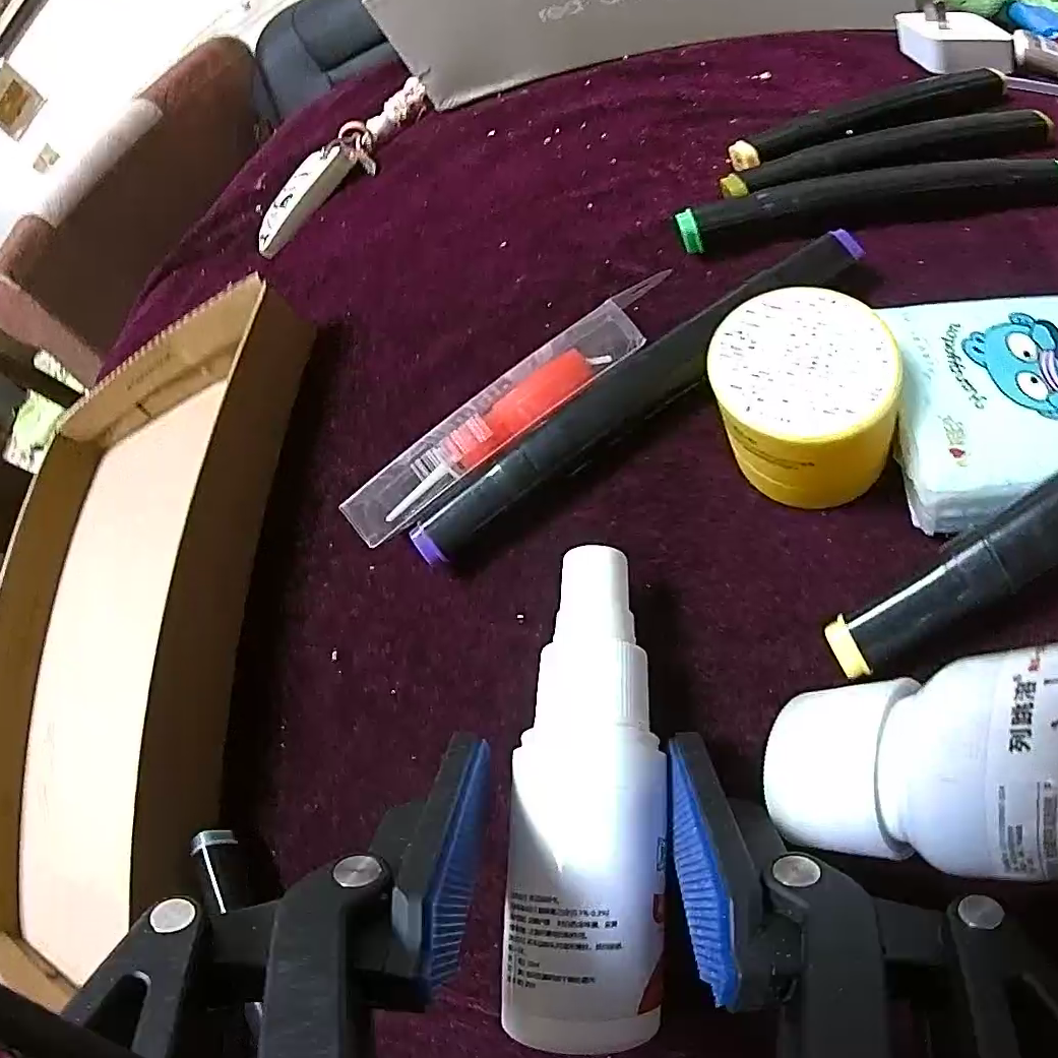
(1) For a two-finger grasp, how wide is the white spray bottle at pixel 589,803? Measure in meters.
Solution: About 0.027 meters
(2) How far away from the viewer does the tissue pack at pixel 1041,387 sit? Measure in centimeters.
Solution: About 10.1 centimeters
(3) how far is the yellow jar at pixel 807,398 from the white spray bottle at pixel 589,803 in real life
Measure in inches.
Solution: About 3.2 inches
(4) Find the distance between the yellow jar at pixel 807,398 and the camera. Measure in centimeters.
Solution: About 10.7 centimeters
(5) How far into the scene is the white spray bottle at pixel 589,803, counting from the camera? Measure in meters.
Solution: About 0.097 meters
